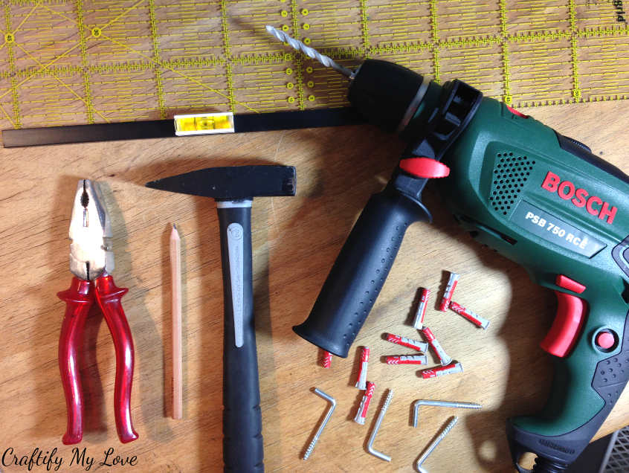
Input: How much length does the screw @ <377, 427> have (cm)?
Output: approx. 4.8 cm
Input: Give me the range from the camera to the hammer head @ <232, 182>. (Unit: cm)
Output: approx. 38.6 cm
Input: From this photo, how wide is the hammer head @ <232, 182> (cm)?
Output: approx. 2.2 cm
